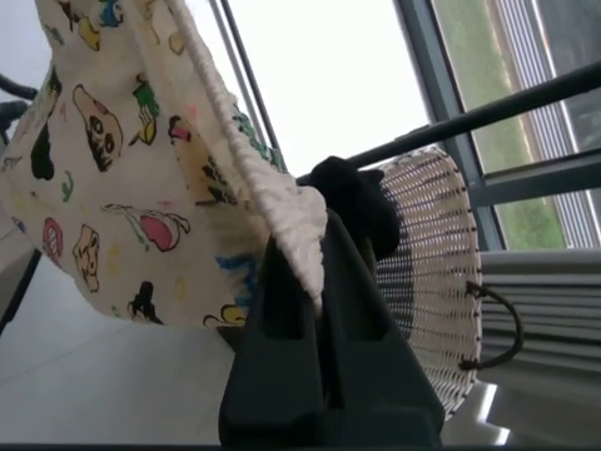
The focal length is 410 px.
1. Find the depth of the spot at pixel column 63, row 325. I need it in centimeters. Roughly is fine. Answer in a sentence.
The depth of the spot at pixel column 63, row 325 is 74 cm.
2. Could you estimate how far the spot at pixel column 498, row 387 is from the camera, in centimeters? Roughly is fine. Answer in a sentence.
In this image, the depth of the spot at pixel column 498, row 387 is roughly 133 cm.
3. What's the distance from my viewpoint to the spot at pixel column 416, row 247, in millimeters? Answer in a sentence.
The spot at pixel column 416, row 247 is at a depth of 841 mm.
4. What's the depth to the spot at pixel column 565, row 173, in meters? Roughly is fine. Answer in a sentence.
From the viewpoint of this photo, the spot at pixel column 565, row 173 is 1.10 m away.
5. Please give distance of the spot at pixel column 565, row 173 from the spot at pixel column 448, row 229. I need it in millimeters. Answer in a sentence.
The estimated distance from the spot at pixel column 448, row 229 to the spot at pixel column 565, row 173 is 532 mm.
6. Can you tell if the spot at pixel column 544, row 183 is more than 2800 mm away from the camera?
No.
